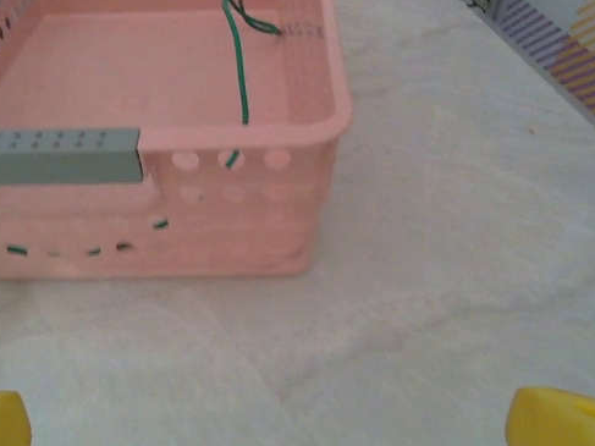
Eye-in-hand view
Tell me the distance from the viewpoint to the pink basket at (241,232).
18 centimetres
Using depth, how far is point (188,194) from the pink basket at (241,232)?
3 centimetres
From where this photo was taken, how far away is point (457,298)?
21 centimetres
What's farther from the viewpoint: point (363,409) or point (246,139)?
point (363,409)
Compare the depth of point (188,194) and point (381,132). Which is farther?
point (381,132)
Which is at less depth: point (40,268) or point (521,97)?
point (40,268)
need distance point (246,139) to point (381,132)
16 centimetres
